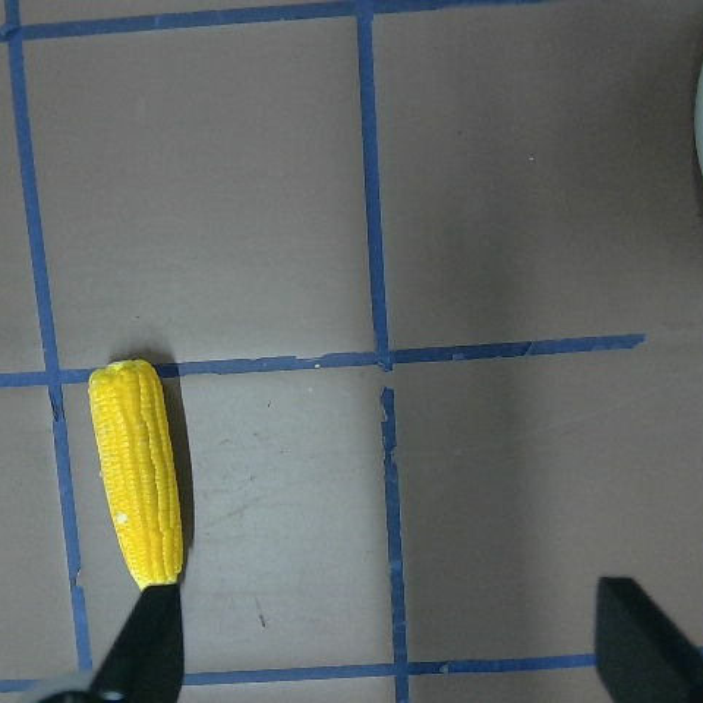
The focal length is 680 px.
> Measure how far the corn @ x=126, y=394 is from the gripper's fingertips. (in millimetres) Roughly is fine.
335 millimeters from the fingertips.
